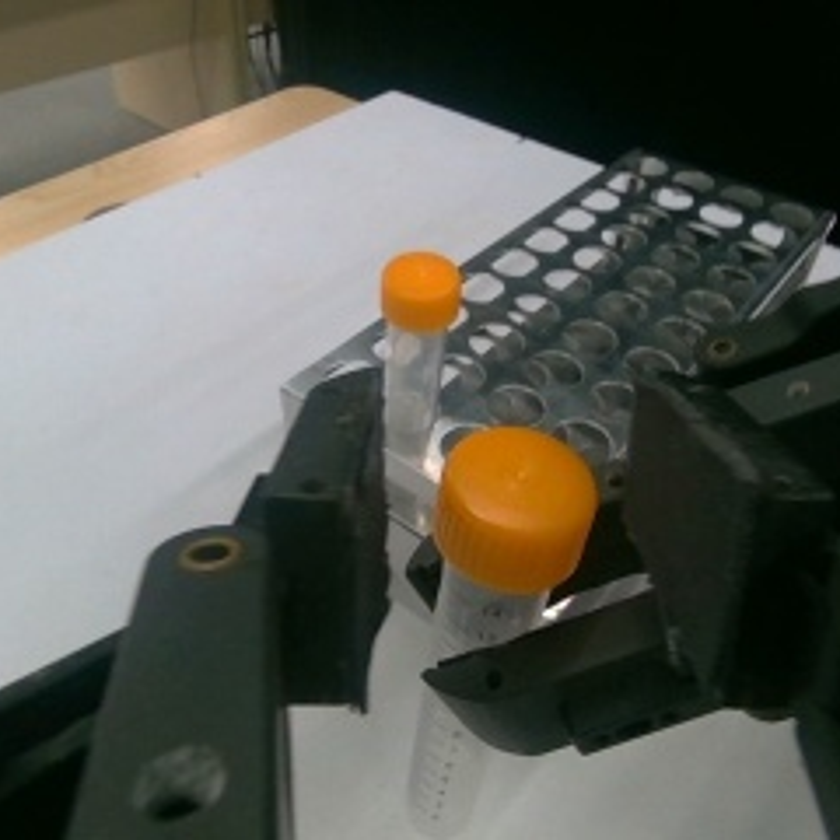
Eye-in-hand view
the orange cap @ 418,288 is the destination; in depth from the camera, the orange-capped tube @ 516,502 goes farther
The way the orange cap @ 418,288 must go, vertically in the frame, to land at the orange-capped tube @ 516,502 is down.
